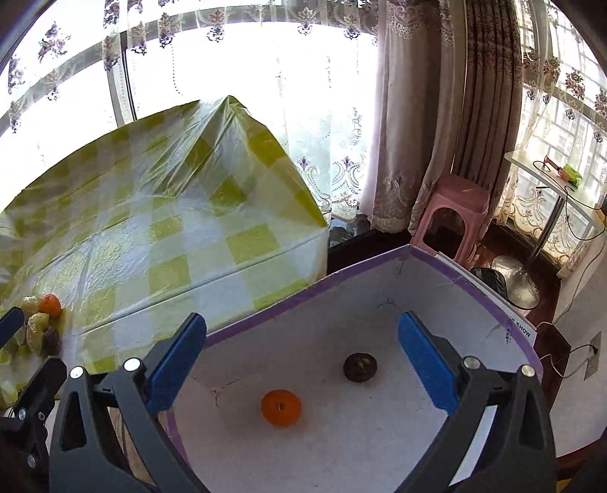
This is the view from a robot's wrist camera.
the pink plastic stool at column 463, row 193/the curtains at column 425, row 114 closer to camera ... curtains
lens-to-dark round fruit at column 359, row 367 distance (centimeters) ... 24.6
spatial distance the point at column 454, row 299 to the dark round fruit at column 359, row 367 (centimeters) ... 14.1
the purple-rimmed white box at column 266, row 315 camera range (centimeters) ... 21.0
the point at column 293, row 144 vs the point at column 431, row 417 closest ... point at column 431, row 417
